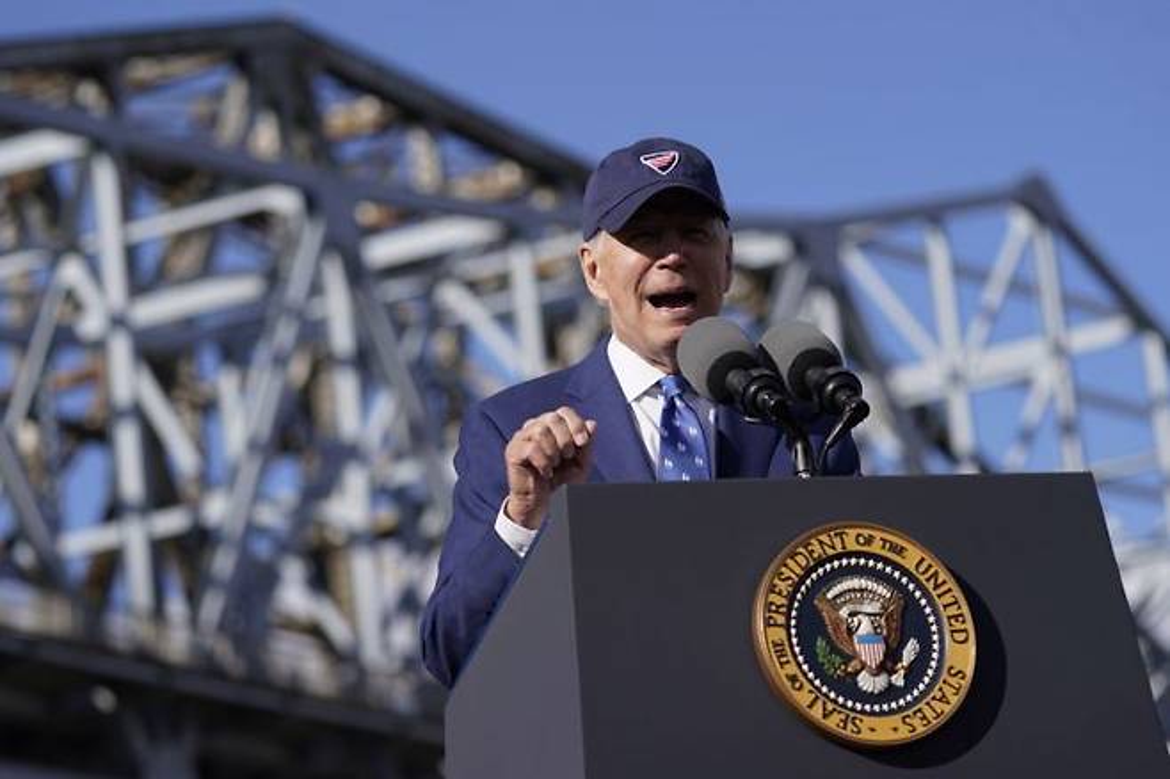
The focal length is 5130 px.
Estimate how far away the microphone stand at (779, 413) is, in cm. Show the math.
Edges: (728, 377), (815, 471)
True size parallel to the image plane ≈ 22.9 cm
Size in pixels = √((815 - 728)² + (471 - 377)²) = 128 px
Distance = focal length · true size / size in pixels = 5130 · 22.9 / 128 = 917.8 cm
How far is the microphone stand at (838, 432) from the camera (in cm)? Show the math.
Edges: (868, 403), (817, 467)
True size parallel to the image plane ≈ 14.7 cm
Size in pixels = √((868 - 817)² + (467 - 403)²) = 82 px
Distance = focal length · true size / size in pixels = 5130 · 14.7 / 82 = 919.6 cm
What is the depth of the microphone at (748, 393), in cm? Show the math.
Edges: (678, 340), (814, 470)
True size parallel to the image plane ≈ 34.1 cm
Size in pixels = √((814 - 678)² + (470 - 340)²) = 188 px
Distance = focal length · true size / size in pixels = 5130 · 34.1 / 188 = 930.5 cm
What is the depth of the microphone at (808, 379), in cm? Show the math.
Edges: (779, 322), (852, 427)
True size parallel to the image plane ≈ 23.3 cm
Size in pixels = √((852 - 779)² + (427 - 322)²) = 128 px
Distance = focal length · true size / size in pixels = 5130 · 23.3 / 128 = 933.8 cm
